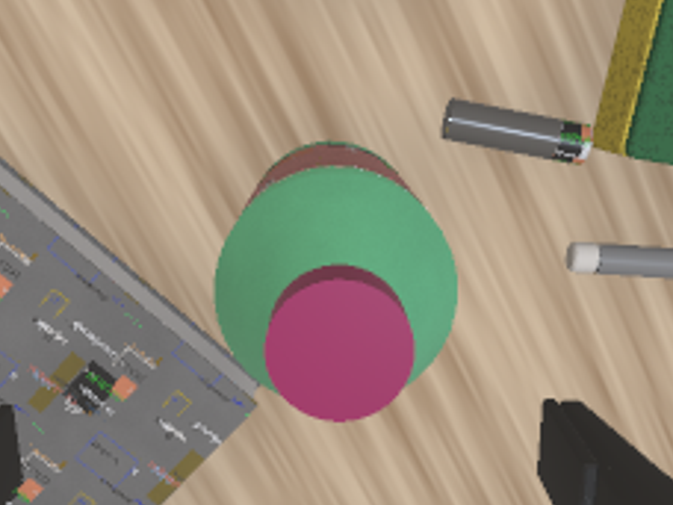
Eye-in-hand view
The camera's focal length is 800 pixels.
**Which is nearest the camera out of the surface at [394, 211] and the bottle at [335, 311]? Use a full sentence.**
In this photo, of the surface at [394, 211] and the bottle at [335, 311], the one closer to the camera is the bottle at [335, 311].

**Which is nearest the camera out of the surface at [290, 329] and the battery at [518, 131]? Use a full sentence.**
In this photo, of the surface at [290, 329] and the battery at [518, 131], the one closer to the camera is the surface at [290, 329].

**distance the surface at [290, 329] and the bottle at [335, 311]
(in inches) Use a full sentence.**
distance from the surface at [290, 329] to the bottle at [335, 311] is roughly 0.4 in

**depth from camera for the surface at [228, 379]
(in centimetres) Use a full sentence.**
From where the picture was taken, the surface at [228, 379] is about 28.6 cm away.

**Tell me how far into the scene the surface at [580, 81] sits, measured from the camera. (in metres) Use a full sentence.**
Seen from the camera, the surface at [580, 81] lies at a depth of 0.289 m.

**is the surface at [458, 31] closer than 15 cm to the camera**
no

